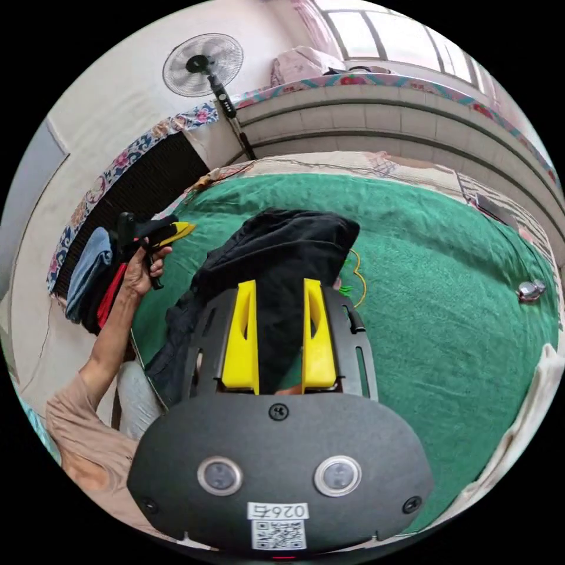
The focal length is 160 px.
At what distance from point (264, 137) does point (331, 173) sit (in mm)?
1263

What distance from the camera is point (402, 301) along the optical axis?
0.797 ft

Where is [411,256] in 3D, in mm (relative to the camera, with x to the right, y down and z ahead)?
(260, -60, 275)

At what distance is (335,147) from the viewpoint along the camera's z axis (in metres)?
1.015

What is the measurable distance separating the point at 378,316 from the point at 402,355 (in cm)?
7.7

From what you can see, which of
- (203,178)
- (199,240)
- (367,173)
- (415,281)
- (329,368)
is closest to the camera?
(329,368)

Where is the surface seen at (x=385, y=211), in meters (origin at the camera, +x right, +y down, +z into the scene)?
(0.243, -0.176, 0.327)

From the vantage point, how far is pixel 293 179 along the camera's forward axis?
1.627 feet

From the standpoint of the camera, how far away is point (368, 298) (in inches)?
10.64

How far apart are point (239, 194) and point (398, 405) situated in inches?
30.28

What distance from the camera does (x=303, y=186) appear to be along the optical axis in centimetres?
46.1

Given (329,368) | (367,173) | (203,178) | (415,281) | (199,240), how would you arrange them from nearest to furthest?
1. (329,368)
2. (415,281)
3. (367,173)
4. (199,240)
5. (203,178)

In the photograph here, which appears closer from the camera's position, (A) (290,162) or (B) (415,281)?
(B) (415,281)

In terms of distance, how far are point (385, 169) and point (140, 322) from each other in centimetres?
106.4

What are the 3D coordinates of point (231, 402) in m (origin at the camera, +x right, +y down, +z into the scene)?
(-0.018, 0.039, 0.046)

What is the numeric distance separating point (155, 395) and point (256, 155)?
196.5 cm

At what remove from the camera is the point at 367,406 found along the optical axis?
0.043m

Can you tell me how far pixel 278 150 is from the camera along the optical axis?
1.240 metres

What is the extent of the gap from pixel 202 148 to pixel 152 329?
1421 millimetres

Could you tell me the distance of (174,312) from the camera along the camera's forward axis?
0.384m

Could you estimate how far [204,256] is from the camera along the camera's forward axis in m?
0.501

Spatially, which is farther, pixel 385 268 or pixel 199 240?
pixel 199 240

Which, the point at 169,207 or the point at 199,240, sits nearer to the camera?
the point at 199,240
